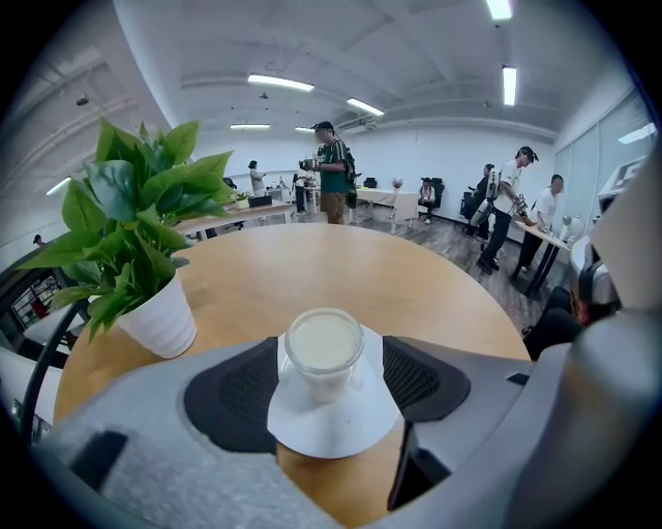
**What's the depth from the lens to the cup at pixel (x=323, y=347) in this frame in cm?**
Around 10.0 centimetres

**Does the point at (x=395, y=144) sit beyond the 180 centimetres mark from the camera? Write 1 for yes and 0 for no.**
1

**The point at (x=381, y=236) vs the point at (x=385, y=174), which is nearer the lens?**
The point at (x=381, y=236)

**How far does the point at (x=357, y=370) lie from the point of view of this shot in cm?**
Around 14.8 centimetres

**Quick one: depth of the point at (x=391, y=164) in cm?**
Around 454.3 centimetres

